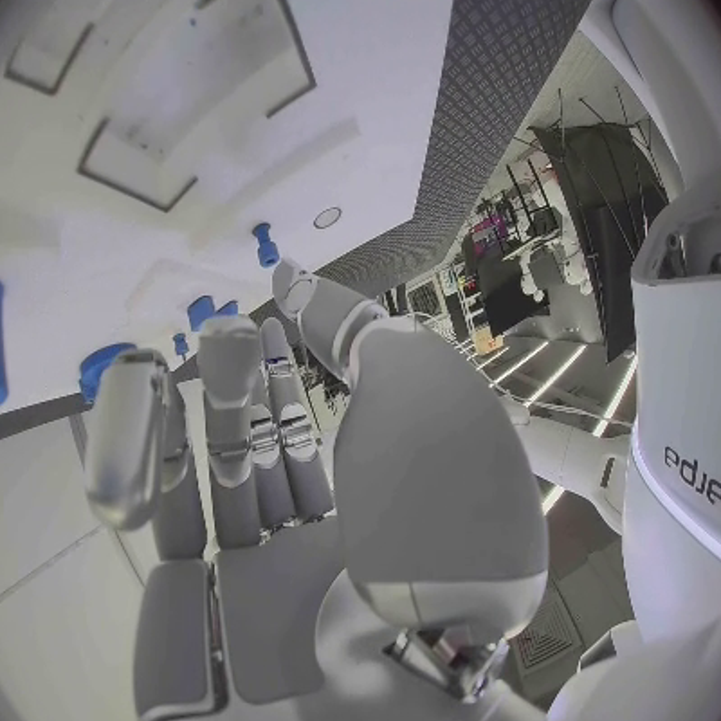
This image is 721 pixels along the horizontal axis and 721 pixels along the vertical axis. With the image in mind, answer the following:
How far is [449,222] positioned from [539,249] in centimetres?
262.8

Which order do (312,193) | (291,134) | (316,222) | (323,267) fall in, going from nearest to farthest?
(291,134) → (312,193) → (316,222) → (323,267)

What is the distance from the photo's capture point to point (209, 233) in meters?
0.118

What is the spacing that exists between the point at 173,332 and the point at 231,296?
7.6cm

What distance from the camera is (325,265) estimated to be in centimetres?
27.7

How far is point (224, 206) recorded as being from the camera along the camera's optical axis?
0.106 meters

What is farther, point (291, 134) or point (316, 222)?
point (316, 222)

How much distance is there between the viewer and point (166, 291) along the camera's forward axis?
0.136 metres

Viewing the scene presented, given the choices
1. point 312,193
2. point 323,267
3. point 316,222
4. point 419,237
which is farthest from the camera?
point 419,237

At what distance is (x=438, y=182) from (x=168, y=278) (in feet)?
0.775

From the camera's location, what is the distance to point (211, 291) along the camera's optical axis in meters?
0.173

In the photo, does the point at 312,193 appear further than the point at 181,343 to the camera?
No

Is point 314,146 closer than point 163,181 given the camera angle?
No

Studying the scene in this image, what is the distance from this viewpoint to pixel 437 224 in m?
0.316

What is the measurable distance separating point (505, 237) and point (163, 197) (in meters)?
2.694

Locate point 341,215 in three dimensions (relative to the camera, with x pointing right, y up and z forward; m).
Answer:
(-0.014, 0.090, 0.177)

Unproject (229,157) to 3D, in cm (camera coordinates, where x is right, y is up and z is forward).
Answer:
(-5.3, 6.9, 8.0)

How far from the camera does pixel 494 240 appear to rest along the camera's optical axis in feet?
6.911

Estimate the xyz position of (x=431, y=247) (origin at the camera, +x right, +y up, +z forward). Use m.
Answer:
(0.131, 0.165, 0.421)

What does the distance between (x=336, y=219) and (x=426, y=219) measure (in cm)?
15.5

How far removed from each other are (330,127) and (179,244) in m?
0.097

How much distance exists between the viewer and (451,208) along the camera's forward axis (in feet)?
0.921

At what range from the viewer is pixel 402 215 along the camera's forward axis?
0.233 m
